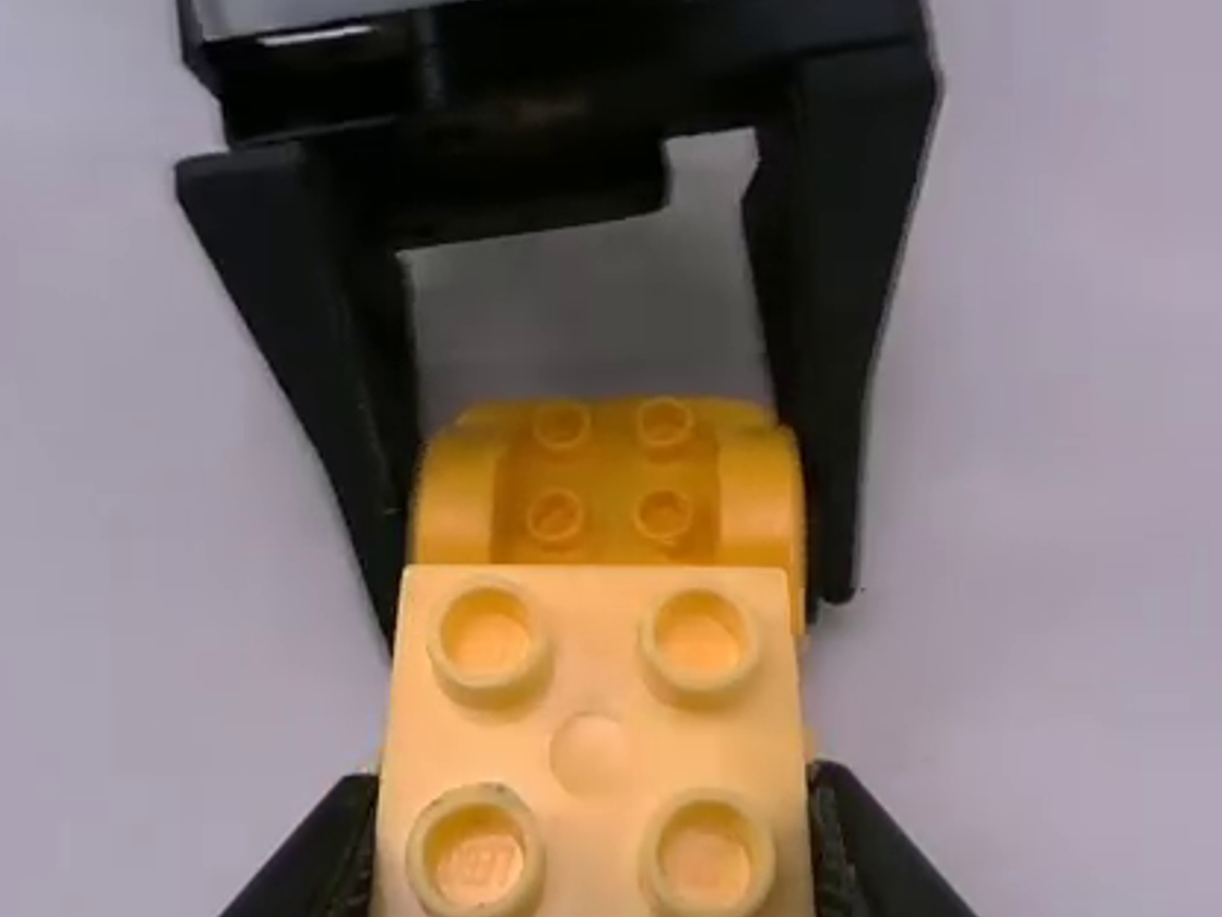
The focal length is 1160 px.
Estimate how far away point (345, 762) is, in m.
0.180
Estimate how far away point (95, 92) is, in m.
0.270
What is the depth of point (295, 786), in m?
0.178
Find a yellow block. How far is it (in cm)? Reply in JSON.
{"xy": [591, 871], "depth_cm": 8.1}
